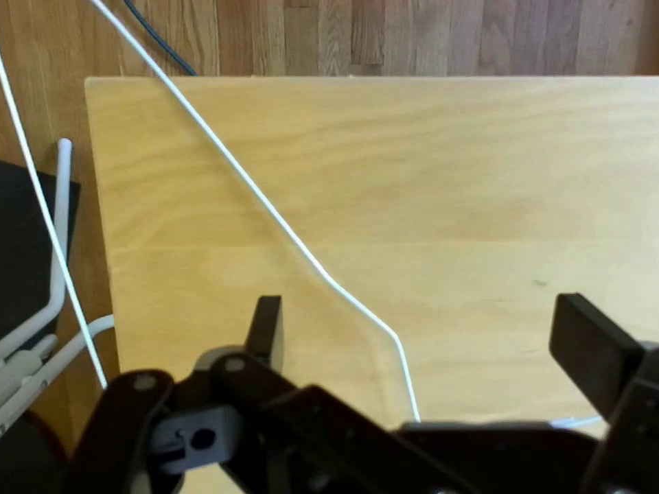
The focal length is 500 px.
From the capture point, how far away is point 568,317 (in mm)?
150

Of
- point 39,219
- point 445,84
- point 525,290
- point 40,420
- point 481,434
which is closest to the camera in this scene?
point 481,434

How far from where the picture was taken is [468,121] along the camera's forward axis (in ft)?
0.625

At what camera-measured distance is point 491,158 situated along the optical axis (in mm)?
194

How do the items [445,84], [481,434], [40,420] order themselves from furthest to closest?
[40,420], [445,84], [481,434]

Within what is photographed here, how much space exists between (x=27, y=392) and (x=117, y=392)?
0.516 meters

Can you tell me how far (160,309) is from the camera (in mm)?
201

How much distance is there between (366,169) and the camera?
19.2cm

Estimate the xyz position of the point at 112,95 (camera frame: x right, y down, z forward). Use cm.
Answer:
(-7.8, -5.4, 18.0)

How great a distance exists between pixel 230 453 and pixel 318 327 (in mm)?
95

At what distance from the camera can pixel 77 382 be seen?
1.027m

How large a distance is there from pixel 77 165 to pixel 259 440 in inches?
36.88

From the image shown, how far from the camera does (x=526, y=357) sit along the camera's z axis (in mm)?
215

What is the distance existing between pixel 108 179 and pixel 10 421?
16.92 inches

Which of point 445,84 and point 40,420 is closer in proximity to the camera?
point 445,84

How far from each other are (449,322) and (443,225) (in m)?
0.041

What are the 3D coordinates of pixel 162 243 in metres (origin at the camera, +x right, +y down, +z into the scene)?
(-0.065, -0.001, 0.194)

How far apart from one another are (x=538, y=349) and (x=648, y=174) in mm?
82

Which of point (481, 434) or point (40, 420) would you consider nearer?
point (481, 434)

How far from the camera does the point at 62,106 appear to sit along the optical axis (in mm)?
882

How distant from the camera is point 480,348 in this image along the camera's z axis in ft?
0.700

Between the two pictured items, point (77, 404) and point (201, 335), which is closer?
point (201, 335)

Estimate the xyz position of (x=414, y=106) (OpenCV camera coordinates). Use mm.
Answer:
(32, -52, 188)
